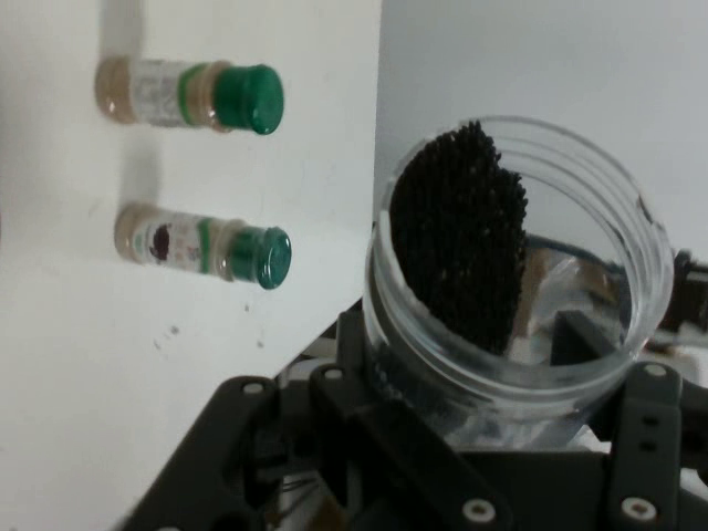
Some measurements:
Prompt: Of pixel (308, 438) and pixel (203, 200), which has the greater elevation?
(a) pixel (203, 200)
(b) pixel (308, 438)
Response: b

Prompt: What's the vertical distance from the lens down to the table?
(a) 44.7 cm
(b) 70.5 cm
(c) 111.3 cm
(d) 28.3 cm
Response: d

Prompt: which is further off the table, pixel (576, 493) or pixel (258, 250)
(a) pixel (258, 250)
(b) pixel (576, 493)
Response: b

